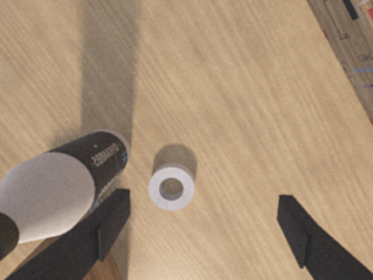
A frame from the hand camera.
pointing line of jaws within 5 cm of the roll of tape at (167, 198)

no

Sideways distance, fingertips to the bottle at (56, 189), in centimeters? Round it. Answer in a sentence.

I need to move sideways to line up with the bottle at (56, 189), and the move is 11 cm left.

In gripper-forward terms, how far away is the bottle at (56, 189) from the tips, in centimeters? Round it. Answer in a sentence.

The forward distance from the fingertips along the gripper's axis to the bottle at (56, 189) is 4 cm.

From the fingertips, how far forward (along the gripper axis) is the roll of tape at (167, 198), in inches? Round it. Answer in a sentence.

In the gripper's forward direction, the gap from the tips to the roll of tape at (167, 198) measures 7 in.

